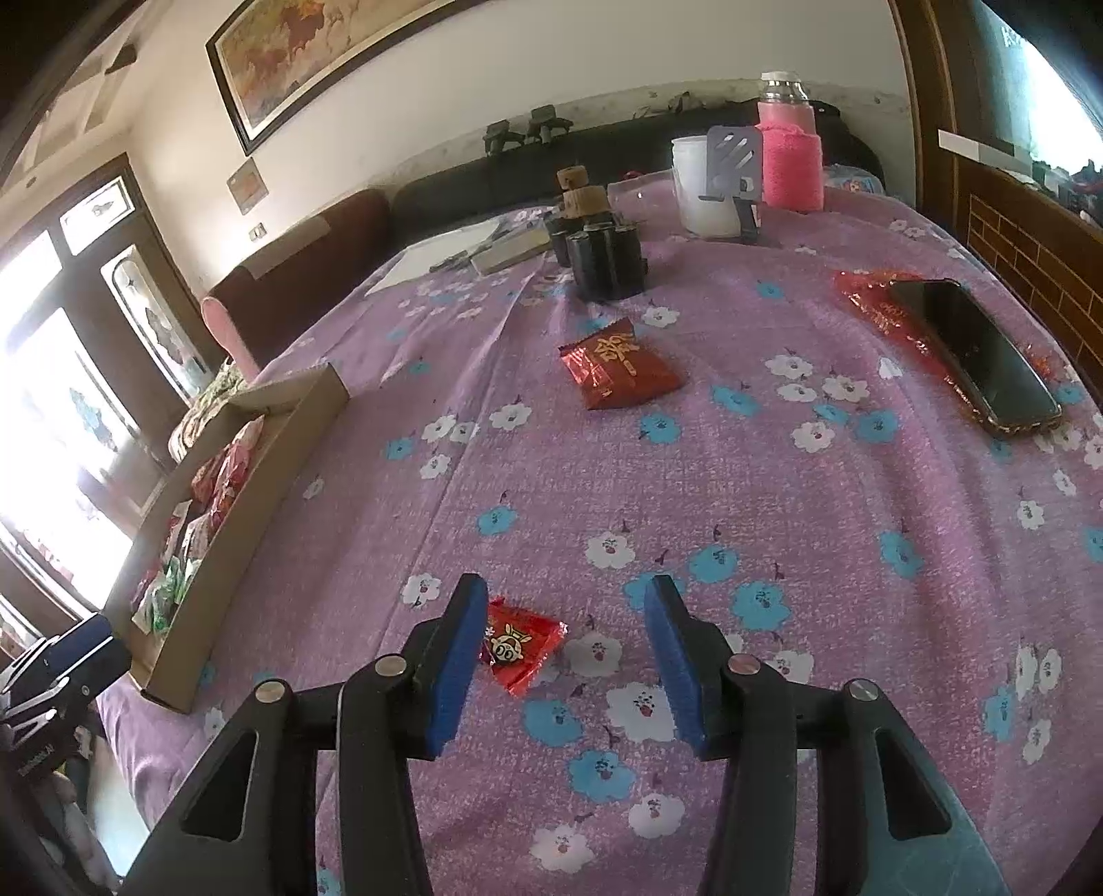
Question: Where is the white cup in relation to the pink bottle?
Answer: The white cup is next to the pink bottle, on its left.

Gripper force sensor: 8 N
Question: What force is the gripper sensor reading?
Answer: 8 N

Question: Please report the distance between the lens and the white cup seen at (700, 187).
Answer: 32.0 cm

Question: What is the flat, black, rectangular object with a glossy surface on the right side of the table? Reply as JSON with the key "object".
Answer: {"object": "smartphone"}

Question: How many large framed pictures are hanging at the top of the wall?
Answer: One large picture

